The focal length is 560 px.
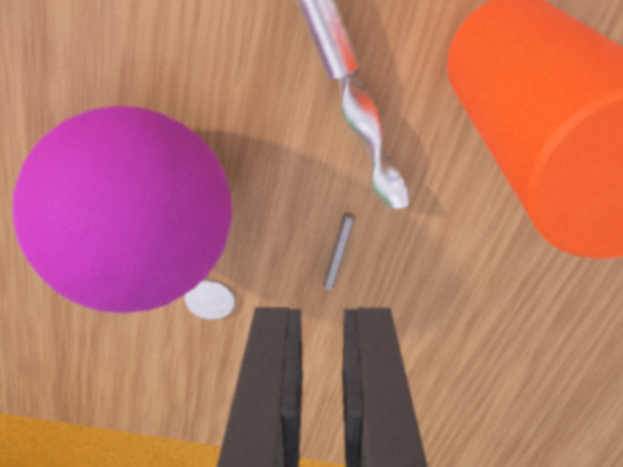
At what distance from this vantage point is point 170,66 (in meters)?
0.163

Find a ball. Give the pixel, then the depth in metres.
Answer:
[121,209], 0.130 metres

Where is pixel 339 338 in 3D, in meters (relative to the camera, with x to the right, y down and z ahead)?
(0.011, 0.042, 0.221)

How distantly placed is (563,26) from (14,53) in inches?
5.75

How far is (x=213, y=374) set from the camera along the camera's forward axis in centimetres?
23.3

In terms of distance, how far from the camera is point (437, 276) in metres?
0.204

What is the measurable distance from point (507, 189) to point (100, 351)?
16.8 centimetres

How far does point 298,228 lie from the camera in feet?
0.634

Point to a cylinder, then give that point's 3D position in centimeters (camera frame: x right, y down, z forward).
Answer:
(587, 128), at (4.5, -1.7, 9.1)

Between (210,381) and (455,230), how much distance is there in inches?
4.70

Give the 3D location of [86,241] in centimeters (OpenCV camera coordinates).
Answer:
(-5.2, 0.2, 13.0)

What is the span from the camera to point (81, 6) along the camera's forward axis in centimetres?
15.5

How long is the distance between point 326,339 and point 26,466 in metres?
0.164

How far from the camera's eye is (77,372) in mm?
233

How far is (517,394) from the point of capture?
23.8 cm

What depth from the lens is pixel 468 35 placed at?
0.479 feet

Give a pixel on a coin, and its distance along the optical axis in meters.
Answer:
[210, 299], 0.209 meters
